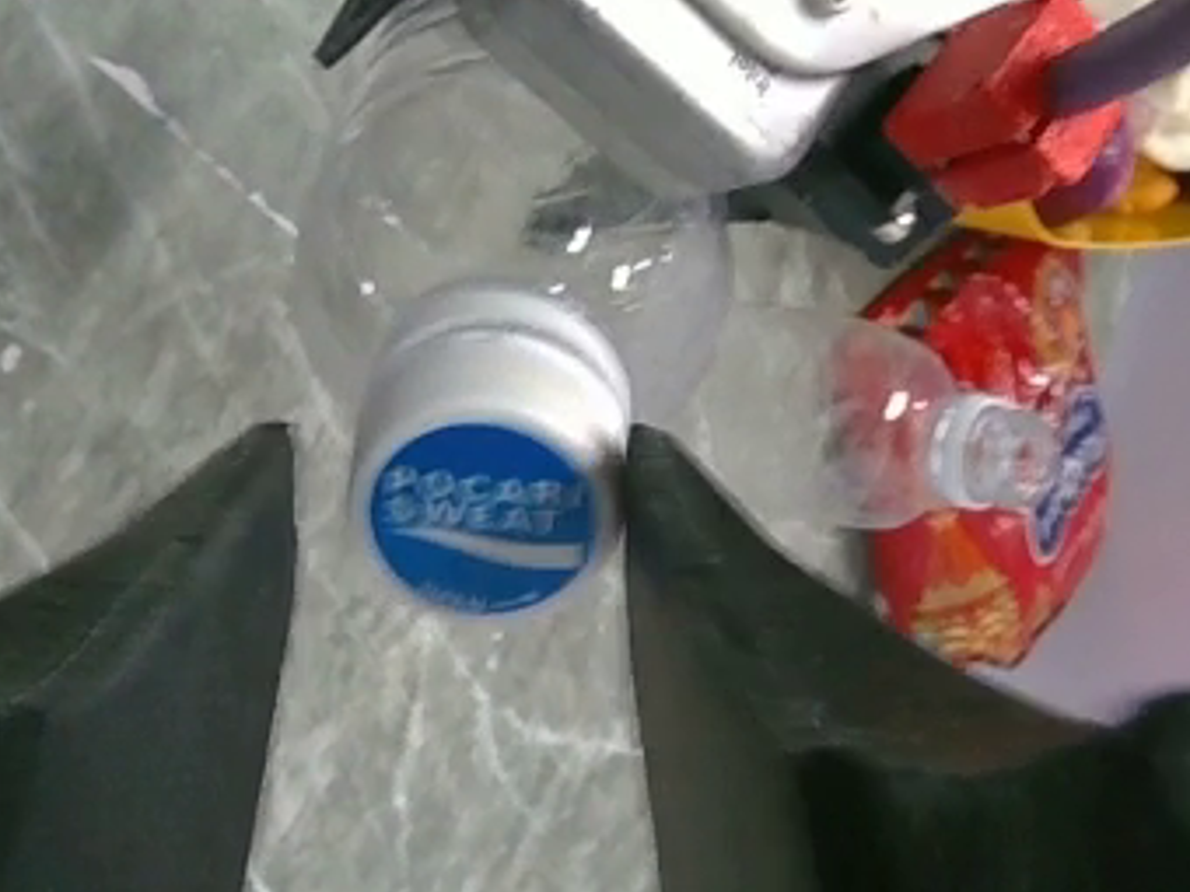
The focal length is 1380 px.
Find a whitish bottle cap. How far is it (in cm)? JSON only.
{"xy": [495, 418], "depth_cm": 14.3}
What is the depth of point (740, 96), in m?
0.153
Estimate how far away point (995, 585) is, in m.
0.661
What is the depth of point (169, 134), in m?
0.420
